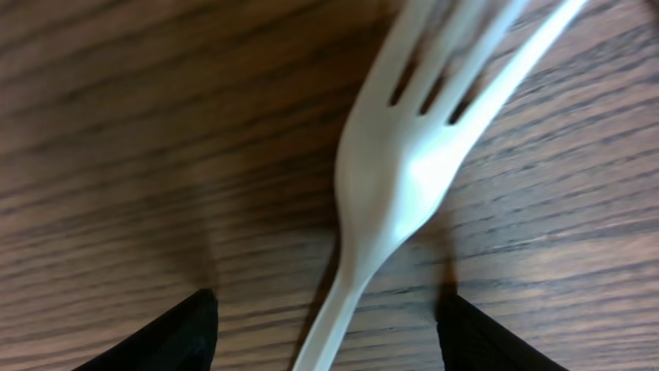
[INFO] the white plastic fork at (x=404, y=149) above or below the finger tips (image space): above
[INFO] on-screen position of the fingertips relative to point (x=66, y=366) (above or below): above
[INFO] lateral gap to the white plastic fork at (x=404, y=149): right 0.6 in
